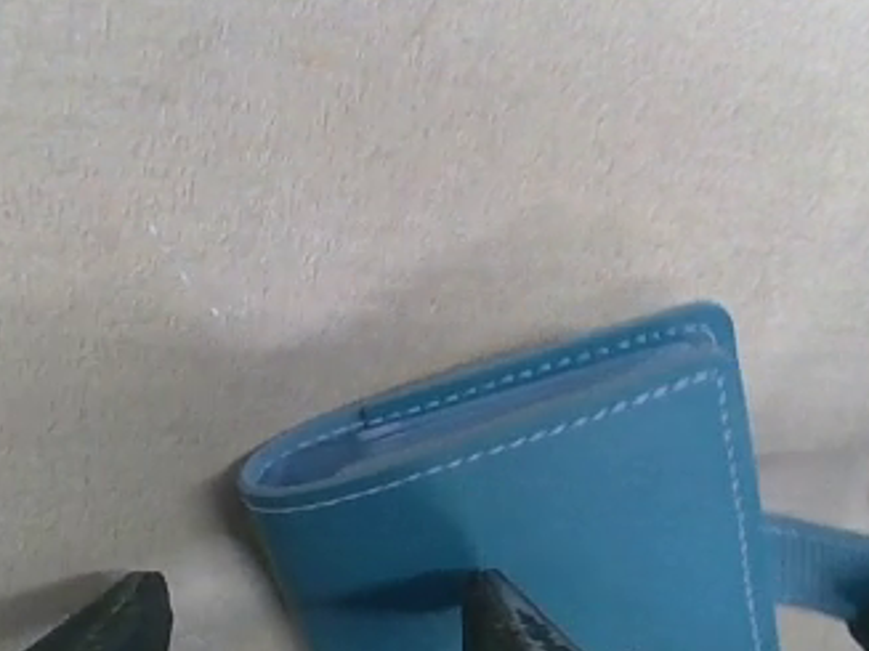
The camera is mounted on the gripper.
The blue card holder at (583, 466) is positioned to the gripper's right.
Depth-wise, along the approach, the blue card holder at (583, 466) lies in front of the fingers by 15 millimetres.
